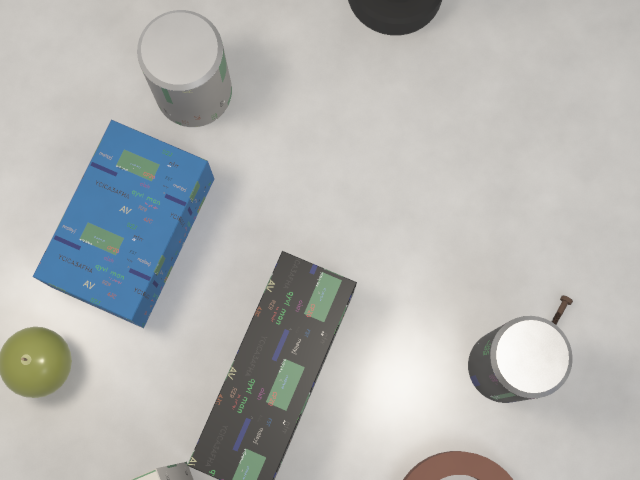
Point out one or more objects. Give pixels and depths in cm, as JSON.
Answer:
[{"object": "box", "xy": [126, 223], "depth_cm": 85.8}]

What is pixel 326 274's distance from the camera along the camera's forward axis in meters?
0.844

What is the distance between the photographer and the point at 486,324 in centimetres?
90.9

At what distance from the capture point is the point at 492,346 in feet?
2.579

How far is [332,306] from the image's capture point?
2.753 ft

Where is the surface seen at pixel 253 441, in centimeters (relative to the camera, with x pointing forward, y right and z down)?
(81.6, -5.5, 16.8)

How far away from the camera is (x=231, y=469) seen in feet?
2.663

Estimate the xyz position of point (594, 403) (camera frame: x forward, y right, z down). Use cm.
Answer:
(89.6, 25.1, 14.9)

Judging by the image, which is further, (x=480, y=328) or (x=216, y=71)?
(x=480, y=328)

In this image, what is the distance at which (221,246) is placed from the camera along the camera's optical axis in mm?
921

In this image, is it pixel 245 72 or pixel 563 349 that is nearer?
pixel 563 349

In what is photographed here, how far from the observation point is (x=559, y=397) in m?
0.897

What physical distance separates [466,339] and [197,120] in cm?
32.3

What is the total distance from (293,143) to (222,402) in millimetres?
264

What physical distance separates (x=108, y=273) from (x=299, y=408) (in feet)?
0.663

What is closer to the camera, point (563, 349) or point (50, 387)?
point (563, 349)

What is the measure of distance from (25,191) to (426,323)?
1.305 ft

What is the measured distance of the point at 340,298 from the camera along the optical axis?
33.09 inches
